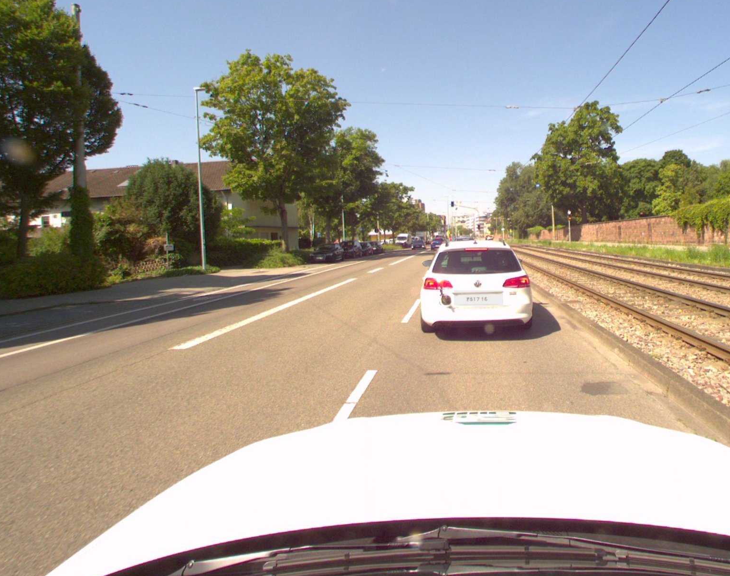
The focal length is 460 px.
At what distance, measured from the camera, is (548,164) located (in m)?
49.0

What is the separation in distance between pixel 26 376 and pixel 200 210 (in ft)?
79.8

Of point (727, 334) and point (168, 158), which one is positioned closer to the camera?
point (727, 334)

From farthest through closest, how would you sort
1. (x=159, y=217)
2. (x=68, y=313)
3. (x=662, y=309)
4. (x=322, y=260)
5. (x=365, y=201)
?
1. (x=365, y=201)
2. (x=322, y=260)
3. (x=159, y=217)
4. (x=68, y=313)
5. (x=662, y=309)

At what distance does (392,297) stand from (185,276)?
1880 cm

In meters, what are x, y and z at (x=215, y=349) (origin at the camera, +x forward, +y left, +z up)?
(7.33, 1.98, -0.81)

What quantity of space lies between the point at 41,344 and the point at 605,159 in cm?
5061

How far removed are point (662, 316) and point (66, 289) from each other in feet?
63.9

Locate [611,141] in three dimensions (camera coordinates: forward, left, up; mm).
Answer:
(52520, -31427, 18381)

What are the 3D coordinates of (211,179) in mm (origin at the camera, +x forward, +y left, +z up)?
(47698, 13892, 10393)

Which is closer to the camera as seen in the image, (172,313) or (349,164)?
(172,313)

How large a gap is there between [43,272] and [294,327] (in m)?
13.5

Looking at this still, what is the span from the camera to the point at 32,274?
18115 millimetres

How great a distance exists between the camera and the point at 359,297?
12249 mm

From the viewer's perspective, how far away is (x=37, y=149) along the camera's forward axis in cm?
1868

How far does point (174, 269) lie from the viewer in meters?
29.2

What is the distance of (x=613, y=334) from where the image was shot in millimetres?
5676

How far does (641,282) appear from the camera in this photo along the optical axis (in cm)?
1177

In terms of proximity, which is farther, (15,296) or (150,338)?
(15,296)

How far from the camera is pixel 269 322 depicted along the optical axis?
9.34 metres

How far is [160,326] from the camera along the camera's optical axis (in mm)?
10097

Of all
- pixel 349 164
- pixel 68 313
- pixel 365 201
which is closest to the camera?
pixel 68 313

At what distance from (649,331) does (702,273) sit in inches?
359
